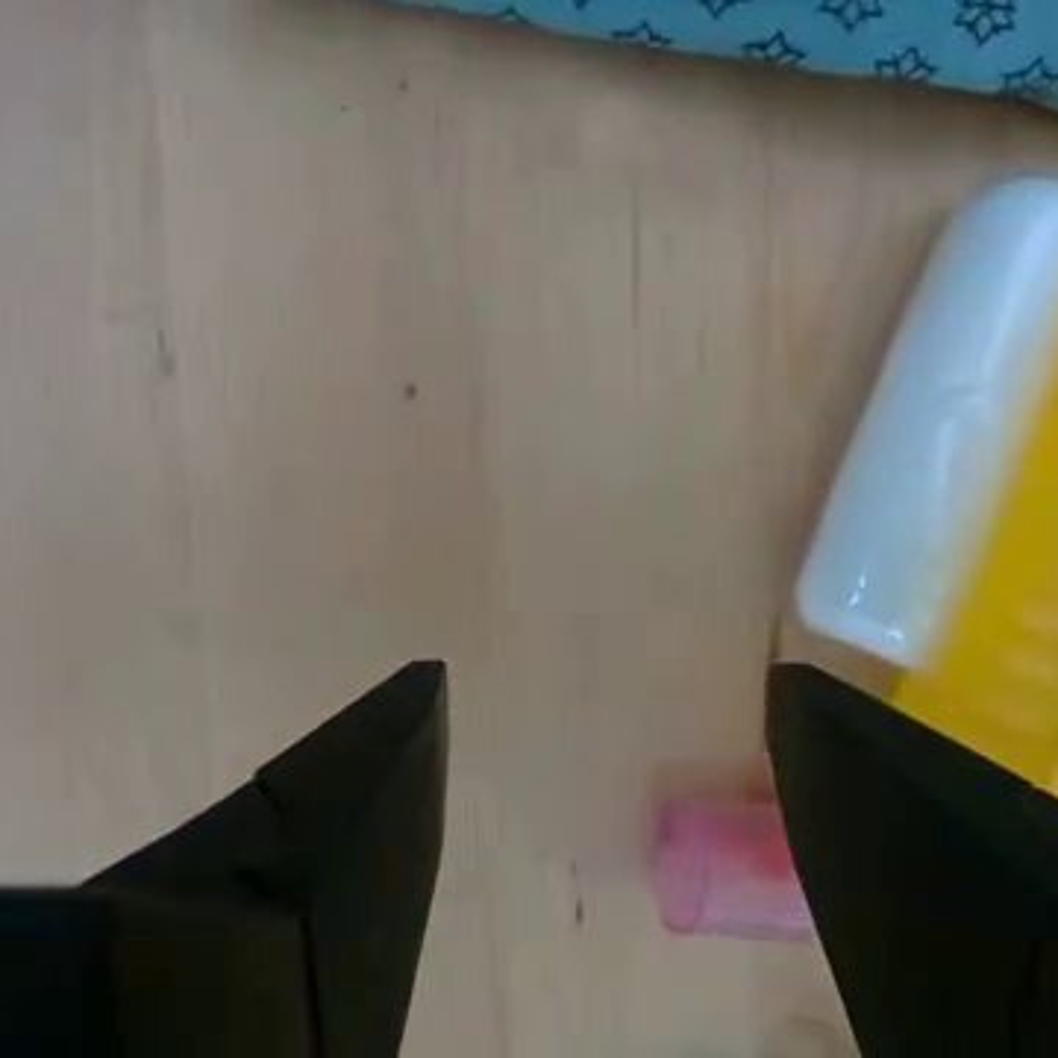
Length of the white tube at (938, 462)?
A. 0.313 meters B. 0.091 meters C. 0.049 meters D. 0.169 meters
B
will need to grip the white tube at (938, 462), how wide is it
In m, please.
0.028 meters
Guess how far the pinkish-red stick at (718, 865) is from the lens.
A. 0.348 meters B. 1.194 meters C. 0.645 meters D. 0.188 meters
D
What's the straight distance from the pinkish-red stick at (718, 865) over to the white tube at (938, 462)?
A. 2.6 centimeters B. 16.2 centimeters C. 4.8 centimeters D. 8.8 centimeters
D
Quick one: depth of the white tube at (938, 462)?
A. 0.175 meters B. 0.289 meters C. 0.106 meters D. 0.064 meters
A
